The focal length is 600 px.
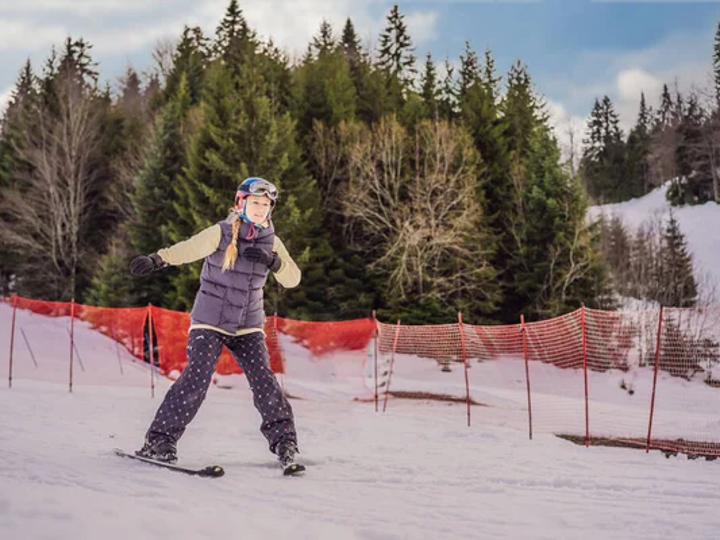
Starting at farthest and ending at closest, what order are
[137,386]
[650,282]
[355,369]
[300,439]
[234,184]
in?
[650,282], [234,184], [355,369], [137,386], [300,439]

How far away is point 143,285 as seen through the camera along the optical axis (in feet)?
74.4

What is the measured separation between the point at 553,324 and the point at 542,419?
25.4ft

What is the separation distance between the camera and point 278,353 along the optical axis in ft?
43.6

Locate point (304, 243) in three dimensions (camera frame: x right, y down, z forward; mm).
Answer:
(-2143, -1020, 23133)

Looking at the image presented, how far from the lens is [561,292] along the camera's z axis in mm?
23910

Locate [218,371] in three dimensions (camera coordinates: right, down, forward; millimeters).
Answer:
(-3012, 2167, 12698)

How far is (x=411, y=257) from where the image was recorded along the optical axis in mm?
22759

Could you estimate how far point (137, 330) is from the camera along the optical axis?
14229 millimetres

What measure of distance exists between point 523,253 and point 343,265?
7571 millimetres

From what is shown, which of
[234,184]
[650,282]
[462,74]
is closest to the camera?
[234,184]

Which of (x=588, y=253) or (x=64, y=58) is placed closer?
(x=588, y=253)

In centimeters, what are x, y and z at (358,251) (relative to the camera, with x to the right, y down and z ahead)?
(-5, -76, 2497)

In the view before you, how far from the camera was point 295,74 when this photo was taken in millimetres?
33450

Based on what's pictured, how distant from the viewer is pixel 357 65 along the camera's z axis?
115ft

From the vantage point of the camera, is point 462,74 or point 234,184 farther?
point 462,74

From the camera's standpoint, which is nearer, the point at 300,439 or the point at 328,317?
the point at 300,439

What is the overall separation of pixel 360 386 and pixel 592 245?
14992mm

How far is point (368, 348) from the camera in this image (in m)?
16.7

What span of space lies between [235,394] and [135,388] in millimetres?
1734

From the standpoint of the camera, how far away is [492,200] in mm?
28478

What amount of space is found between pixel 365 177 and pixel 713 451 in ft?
59.6

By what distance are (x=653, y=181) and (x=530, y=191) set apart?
171 feet
